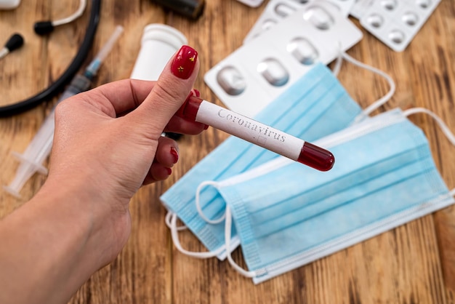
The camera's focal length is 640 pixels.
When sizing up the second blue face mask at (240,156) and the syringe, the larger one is the second blue face mask.
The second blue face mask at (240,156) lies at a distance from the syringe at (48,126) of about sixteen centimetres.
